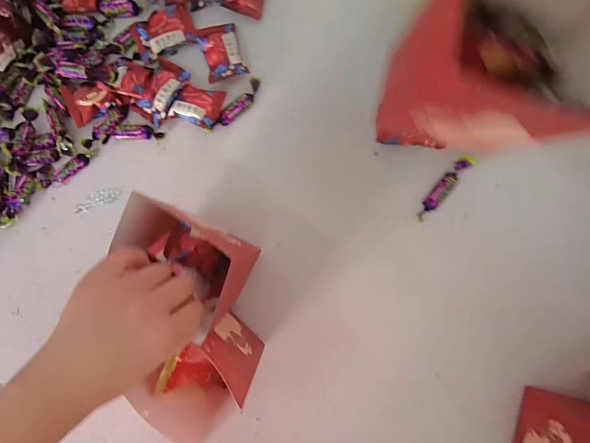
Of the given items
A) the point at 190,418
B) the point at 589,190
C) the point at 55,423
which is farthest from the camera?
the point at 589,190

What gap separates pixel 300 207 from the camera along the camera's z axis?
43.9 cm

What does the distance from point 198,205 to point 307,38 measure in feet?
0.790

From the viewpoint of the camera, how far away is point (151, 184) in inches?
16.23

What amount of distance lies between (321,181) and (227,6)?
0.781ft

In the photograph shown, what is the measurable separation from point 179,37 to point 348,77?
208 mm

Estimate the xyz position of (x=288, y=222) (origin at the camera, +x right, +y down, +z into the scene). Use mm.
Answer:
(-10, 2, 435)

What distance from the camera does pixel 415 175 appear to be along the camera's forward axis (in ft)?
1.414

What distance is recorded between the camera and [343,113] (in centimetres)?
43.1

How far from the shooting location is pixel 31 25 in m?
0.406

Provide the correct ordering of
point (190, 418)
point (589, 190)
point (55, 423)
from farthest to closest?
1. point (589, 190)
2. point (190, 418)
3. point (55, 423)

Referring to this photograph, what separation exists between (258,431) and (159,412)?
5.88 inches

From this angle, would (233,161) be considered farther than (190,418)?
Yes

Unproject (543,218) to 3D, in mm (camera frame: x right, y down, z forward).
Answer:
(278, -2, 410)

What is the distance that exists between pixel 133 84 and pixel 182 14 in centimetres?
11.2

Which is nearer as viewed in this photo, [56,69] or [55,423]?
[55,423]

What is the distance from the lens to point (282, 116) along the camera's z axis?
41.9 cm

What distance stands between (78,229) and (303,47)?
35.7 centimetres

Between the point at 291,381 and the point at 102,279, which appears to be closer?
the point at 102,279

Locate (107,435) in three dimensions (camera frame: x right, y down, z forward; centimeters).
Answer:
(-22.4, 25.5, 38.5)

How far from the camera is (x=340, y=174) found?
17.45 inches

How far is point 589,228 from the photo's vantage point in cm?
40.6

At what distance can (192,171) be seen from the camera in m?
0.413
